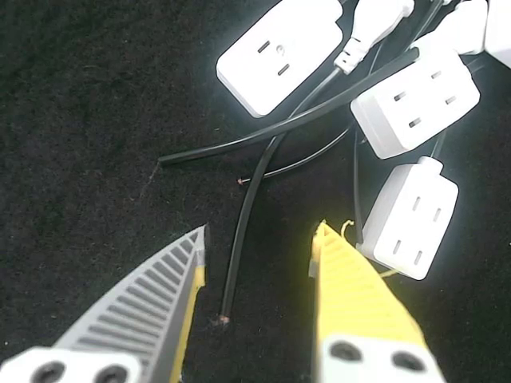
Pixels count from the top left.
(1) The white plug @ (375,17) from the white outlet block @ (409,218), distance in meters?
Solution: 0.087 metres
(2) I'd like the distance from the camera to the white plug. In meters, please.
Solution: 0.157 metres
(3) What's the depth to the white outlet block in meters?
Solution: 0.158 metres
(4) I need the length of the white outlet block. In meters, please.
Solution: 0.052 metres
